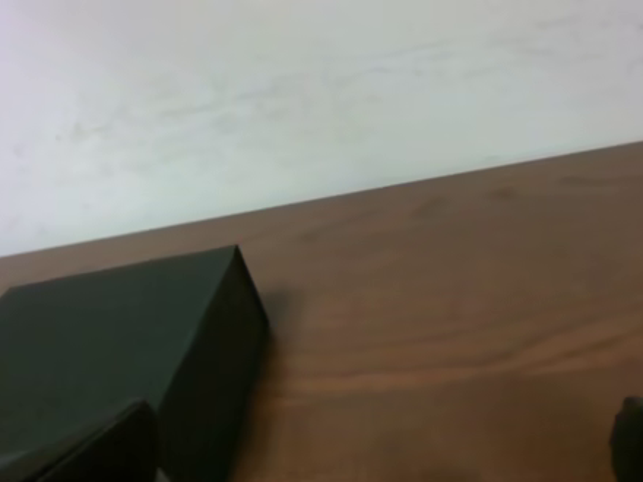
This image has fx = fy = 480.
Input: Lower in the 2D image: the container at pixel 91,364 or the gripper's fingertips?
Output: the gripper's fingertips
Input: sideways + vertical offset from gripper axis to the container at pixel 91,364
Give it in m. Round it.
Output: left 0.17 m, down 0.10 m
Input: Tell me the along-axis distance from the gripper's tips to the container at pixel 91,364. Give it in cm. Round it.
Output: 15 cm
